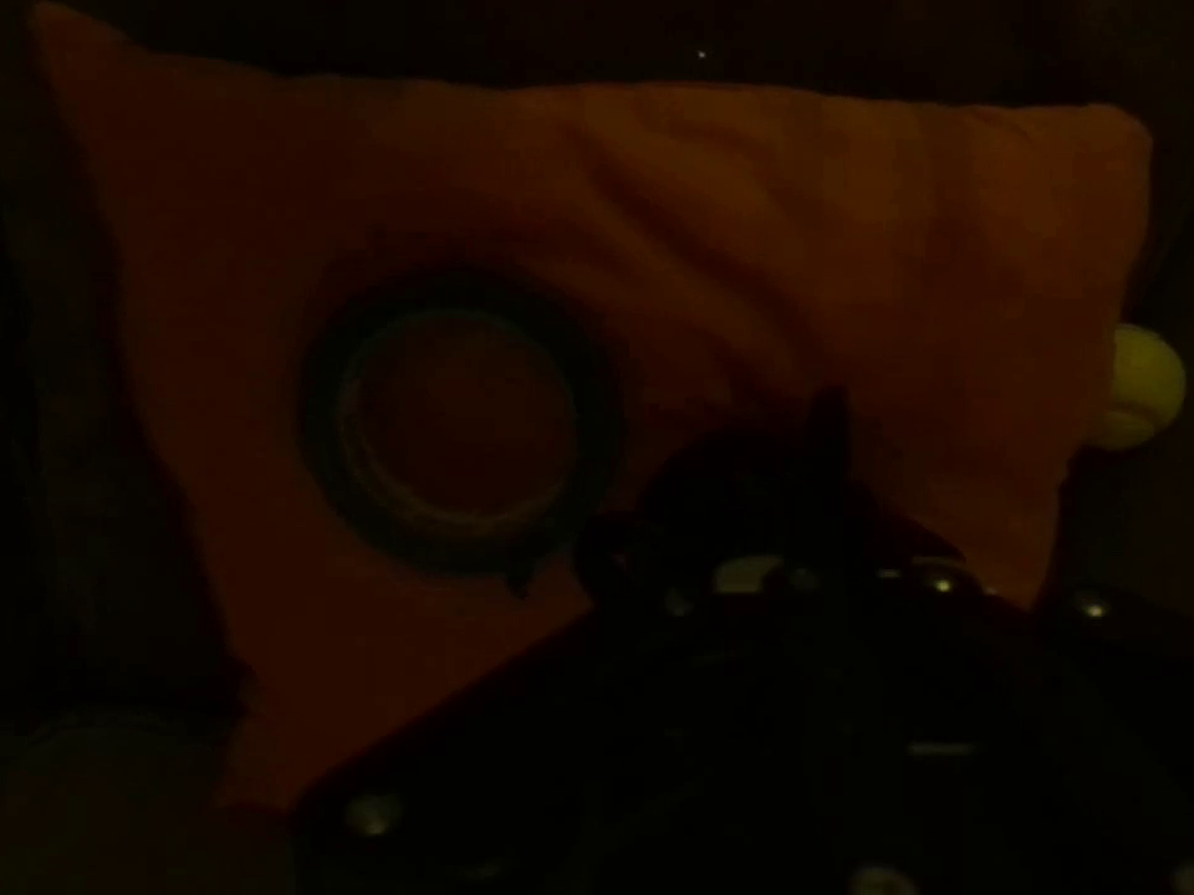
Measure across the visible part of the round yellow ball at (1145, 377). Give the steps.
Physical size ≈ 5.3 cm
Endpoints: (1127, 448), (1157, 334)
Apparent size = sqrt((1157 - 1127)^2 + (448 - 334)^2) = 118 px
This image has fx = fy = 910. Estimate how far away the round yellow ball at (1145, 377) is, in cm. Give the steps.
Depth = focal length * physical size / apparent size = 910 * 5.3 / 118 = 40.9 cm
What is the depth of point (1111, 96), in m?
0.375
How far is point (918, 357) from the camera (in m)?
0.322
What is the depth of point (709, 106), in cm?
32.3
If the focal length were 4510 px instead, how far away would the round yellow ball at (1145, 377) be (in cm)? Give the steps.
Depth = focal length * physical size / apparent size = 4510 * 5.3 / 118 = 202.6 cm
